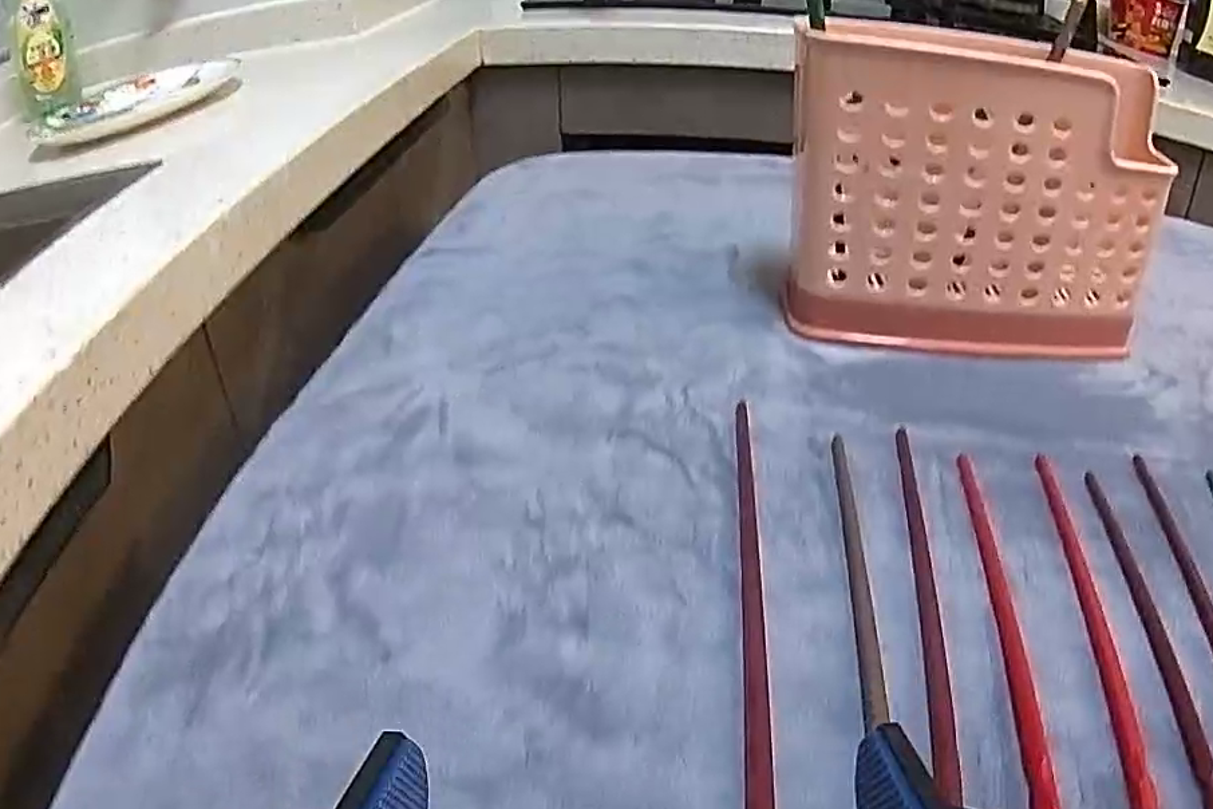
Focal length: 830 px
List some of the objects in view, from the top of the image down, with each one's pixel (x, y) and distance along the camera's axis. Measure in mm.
- white plate: [123, 105], 567 mm
- pink plastic basket: [957, 192], 317 mm

